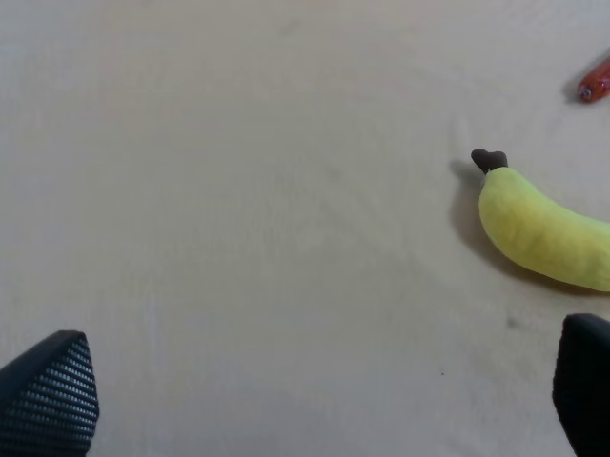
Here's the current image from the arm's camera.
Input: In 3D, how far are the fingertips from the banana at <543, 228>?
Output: 315 mm
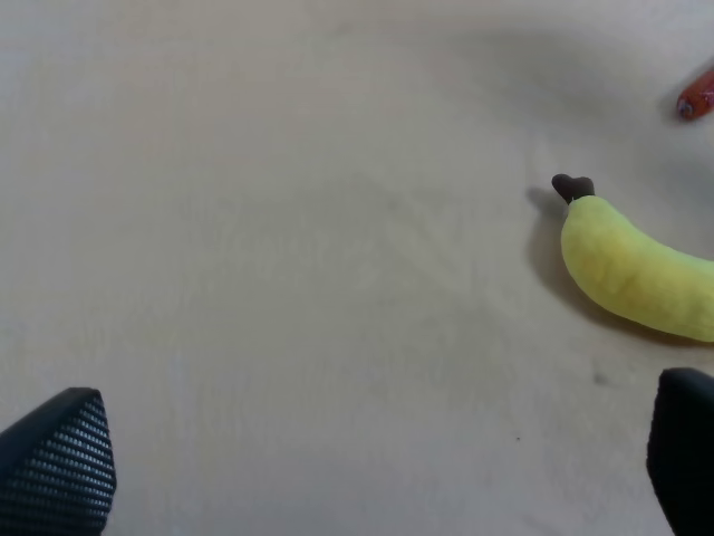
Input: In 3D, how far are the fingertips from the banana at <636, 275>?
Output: 313 mm
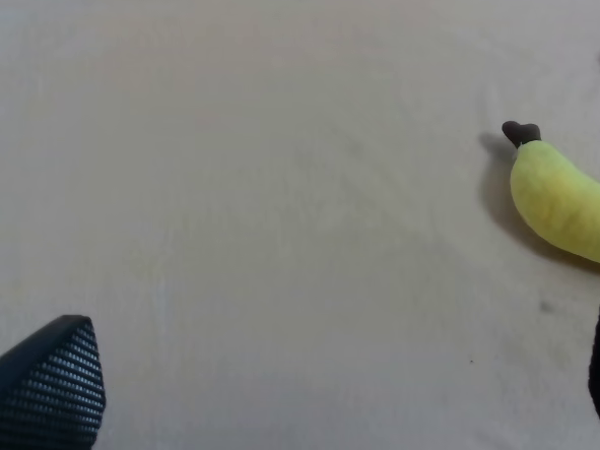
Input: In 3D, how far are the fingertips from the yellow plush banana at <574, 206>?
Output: 314 mm
